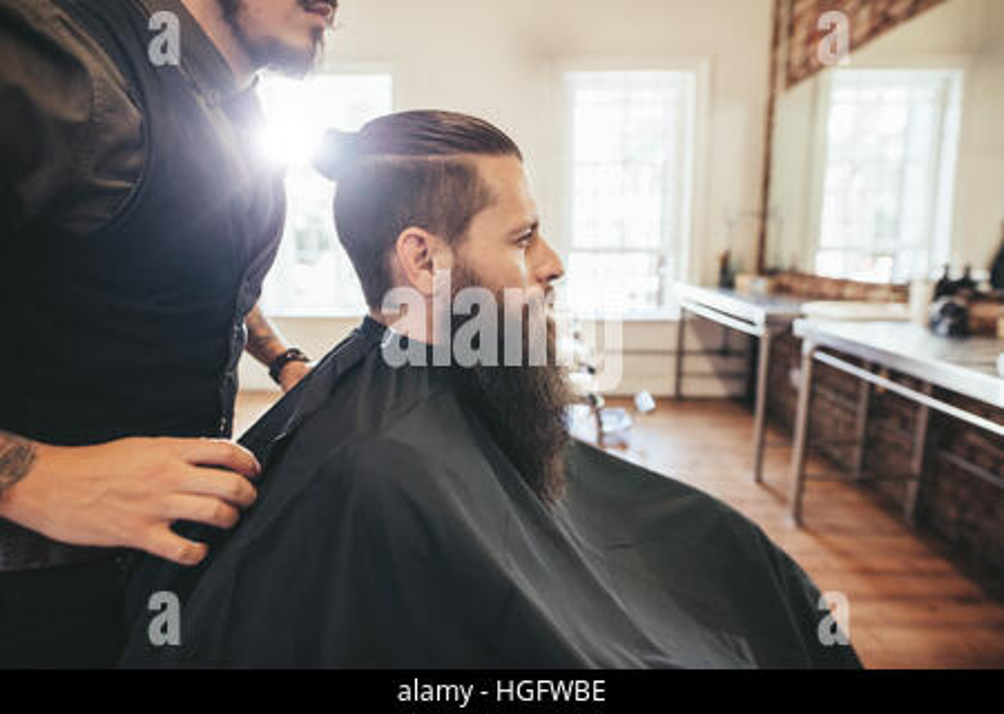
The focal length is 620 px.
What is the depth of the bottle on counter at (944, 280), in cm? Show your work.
Opposite edges: (947, 263), (941, 298)
Actual size ≈ 14.3 cm
Size in pixels = √((947 − 941)² + (298 − 263)²) = 36 px
Distance = focal length × actual size ÷ size in pixels = 620 × 14.3 ÷ 36 = 246.3 cm
